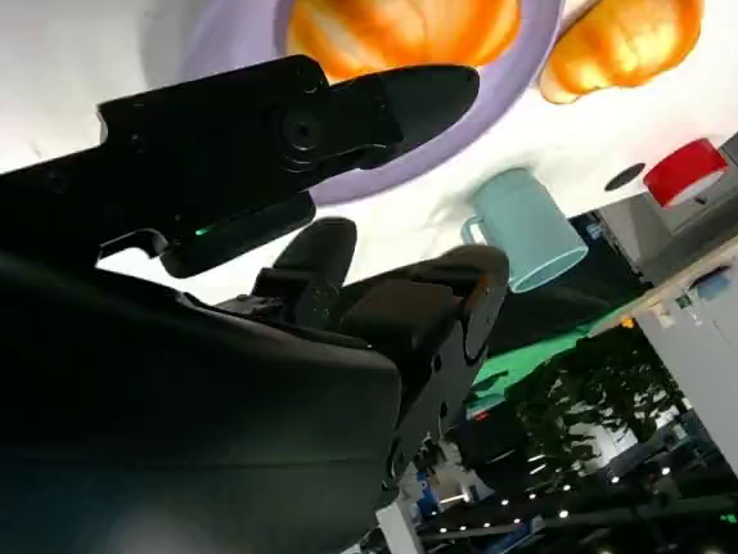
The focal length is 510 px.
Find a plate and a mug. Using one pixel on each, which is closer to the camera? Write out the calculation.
Plate: pixel (241, 27), depth ≈ 20.0 cm
Mug: pixel (518, 219), depth ≈ 43.8 cm
Depths: 20.0 < 43.8
Closer: plate
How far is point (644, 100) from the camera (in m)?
0.460
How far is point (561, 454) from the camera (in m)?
3.812
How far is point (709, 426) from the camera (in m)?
2.282
